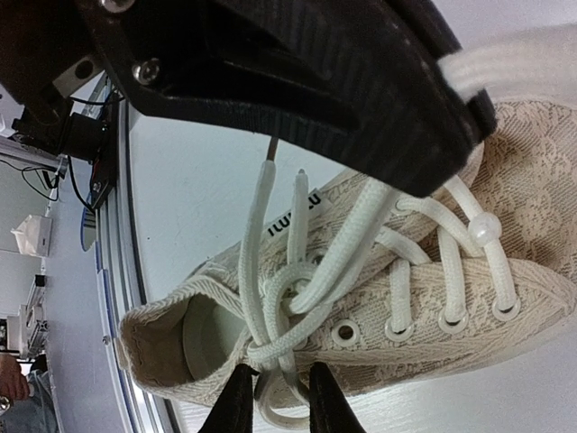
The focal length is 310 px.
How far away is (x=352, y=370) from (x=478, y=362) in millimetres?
39

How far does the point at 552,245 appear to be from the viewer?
0.071 metres

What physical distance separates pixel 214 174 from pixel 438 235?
192mm

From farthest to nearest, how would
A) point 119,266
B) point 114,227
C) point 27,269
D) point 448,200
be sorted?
point 27,269, point 114,227, point 119,266, point 448,200

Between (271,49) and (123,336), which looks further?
(123,336)

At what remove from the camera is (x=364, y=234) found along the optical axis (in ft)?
0.198

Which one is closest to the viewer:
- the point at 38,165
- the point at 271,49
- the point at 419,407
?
the point at 271,49

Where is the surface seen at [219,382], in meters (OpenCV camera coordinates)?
(-0.023, 0.061, 0.103)

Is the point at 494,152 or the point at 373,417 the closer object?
the point at 494,152

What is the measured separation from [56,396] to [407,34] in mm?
826

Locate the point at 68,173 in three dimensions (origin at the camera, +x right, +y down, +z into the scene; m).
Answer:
(-0.473, -0.097, 0.574)

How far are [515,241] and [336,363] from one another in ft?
0.231

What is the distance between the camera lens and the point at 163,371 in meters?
0.130

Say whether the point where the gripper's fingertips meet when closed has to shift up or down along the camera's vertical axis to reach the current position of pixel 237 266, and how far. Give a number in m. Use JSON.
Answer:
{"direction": "up", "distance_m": 0.034}

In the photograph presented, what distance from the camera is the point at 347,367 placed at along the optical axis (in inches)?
3.38

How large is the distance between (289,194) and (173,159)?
15.6cm

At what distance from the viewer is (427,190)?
4.5 centimetres

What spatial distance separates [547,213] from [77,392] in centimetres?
60.7

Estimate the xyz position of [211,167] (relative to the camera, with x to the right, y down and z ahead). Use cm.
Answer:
(-5.7, -4.1, 24.5)

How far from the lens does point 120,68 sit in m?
0.060

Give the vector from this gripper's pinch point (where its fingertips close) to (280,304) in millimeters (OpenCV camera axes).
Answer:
(-3, -28, -13)

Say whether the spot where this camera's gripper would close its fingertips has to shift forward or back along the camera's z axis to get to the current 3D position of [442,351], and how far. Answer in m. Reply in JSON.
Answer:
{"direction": "back", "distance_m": 0.019}

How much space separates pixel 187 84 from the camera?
0.064 m

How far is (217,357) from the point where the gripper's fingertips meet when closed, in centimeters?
7.1

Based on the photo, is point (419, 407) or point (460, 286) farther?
point (419, 407)

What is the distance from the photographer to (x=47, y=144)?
0.313 meters

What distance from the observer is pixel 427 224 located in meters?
0.083
